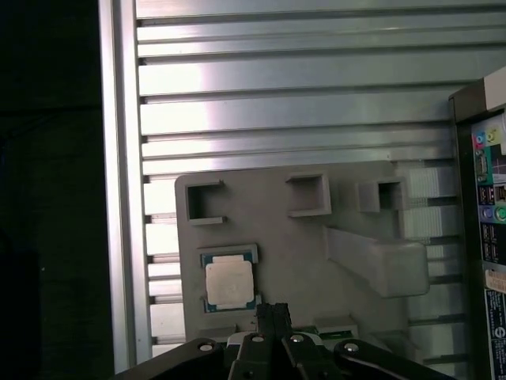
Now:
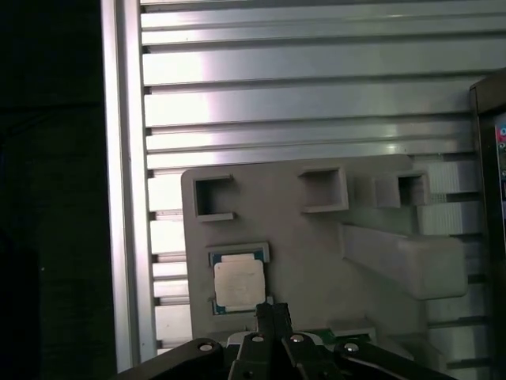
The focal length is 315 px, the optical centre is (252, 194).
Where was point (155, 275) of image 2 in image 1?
[150, 275]
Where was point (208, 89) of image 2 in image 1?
[202, 98]
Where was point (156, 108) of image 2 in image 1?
[151, 117]
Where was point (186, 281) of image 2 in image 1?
[179, 281]
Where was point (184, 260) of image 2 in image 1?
[178, 260]
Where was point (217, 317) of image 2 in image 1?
[209, 314]
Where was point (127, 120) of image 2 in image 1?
[124, 128]
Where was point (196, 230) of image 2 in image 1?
[189, 233]
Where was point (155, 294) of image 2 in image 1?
[150, 293]
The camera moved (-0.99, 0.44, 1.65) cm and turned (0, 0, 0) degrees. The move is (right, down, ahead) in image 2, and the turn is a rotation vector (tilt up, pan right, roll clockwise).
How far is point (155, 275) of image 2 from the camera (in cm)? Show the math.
Same point in image 1: (150, 275)
Lens distortion: small
With the camera's turn undone = (150, 275) rotated by (0, 0, 0) degrees = (150, 275)
Disparity in x = 150 - 155 = -5 px, too small to triangulate
Depth ≈ 29.2 cm
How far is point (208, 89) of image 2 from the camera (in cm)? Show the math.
Same point in image 1: (202, 98)
Lens distortion: small
With the camera's turn undone = (202, 98) rotated by (0, 0, 0) degrees = (202, 98)
Disparity in y = 98 - 89 = 9 px, too small to triangulate
Depth ≈ 29.9 cm
